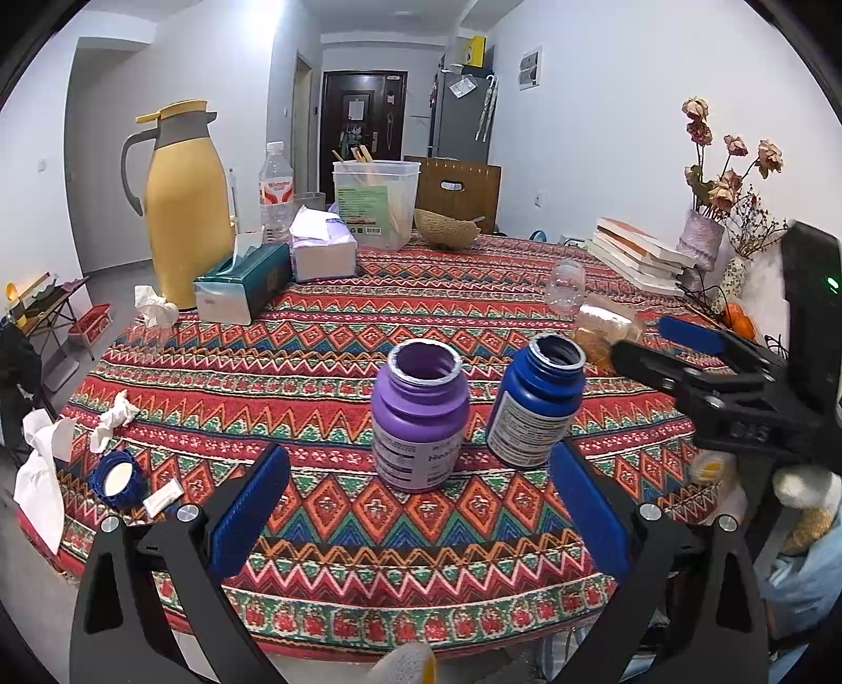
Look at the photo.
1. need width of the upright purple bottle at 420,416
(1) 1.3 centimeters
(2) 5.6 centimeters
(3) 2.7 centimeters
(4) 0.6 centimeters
2
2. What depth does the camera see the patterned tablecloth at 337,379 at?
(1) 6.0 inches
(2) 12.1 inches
2
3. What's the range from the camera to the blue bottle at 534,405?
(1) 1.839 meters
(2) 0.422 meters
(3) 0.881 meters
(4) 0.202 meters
4
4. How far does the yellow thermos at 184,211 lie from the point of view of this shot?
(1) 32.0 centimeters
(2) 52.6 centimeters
1
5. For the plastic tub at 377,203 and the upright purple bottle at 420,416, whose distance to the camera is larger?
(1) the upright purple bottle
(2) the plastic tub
2
